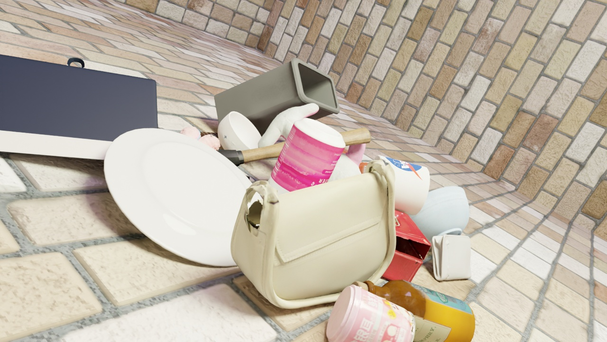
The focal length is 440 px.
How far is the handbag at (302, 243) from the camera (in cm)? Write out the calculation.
Edge pixels: (231, 235), (395, 234)
True span across the line of sight ≈ 20.2 cm
Apparent span = √((395 − 231)² + (235 − 234)²) = 164 px
Distance = focal length × true span ÷ apparent span = 440 × 20.2 ÷ 164 = 54.2 cm
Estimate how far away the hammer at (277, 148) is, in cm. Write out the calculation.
Edge pixels: (225, 156), (370, 135)
True span across the line of sight ≈ 26.7 cm
Apparent span = √((370 − 225)² + (156 − 135)²) = 147 px
Distance = focal length × true span ÷ apparent span = 440 × 26.7 ÷ 147 = 79.9 cm
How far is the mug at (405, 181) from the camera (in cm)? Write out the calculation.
Edge pixels: (404, 161), (404, 212)
True span across the line of sight ≈ 9.6 cm
Apparent span = 212 − 161 = 51 px
Distance = focal length × true span ÷ apparent span = 440 × 9.6 ÷ 51 = 82.8 cm
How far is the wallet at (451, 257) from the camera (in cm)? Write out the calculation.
Edge pixels: (451, 234), (451, 280)
True span across the line of sight ≈ 8.4 cm
Apparent span = 280 − 234 = 46 px
Distance = focal length × true span ÷ apparent span = 440 × 8.4 ÷ 46 = 80.3 cm
